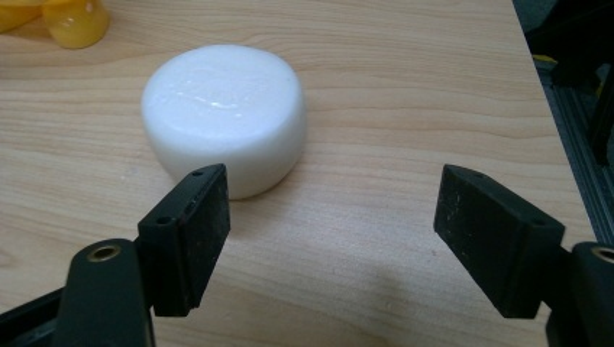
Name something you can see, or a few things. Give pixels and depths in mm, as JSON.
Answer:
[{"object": "white puck", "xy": [223, 114], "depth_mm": 115}]

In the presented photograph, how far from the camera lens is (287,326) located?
11.1 cm

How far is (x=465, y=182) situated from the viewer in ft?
0.268

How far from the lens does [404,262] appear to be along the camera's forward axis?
12.5 cm

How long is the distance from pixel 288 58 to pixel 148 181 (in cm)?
10.6

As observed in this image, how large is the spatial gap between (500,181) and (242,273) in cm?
12.4

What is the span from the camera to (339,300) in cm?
11.6

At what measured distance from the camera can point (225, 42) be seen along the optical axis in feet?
0.641

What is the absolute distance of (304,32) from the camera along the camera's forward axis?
20.4 centimetres

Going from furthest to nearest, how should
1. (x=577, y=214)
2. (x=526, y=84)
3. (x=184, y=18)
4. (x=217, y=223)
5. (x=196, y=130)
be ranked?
(x=184, y=18) > (x=526, y=84) > (x=577, y=214) > (x=196, y=130) > (x=217, y=223)

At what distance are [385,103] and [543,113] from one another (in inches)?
3.43

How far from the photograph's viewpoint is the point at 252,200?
0.137 meters

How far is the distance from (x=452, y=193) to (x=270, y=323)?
0.248 feet

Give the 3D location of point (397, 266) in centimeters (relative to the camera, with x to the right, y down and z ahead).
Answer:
(3.6, 3.7, 12.4)

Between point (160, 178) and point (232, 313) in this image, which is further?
point (160, 178)

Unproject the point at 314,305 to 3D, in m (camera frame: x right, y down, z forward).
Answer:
(0.003, 0.049, 0.115)

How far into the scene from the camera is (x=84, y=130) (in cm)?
15.5

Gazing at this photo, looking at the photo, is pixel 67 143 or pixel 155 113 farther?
pixel 67 143
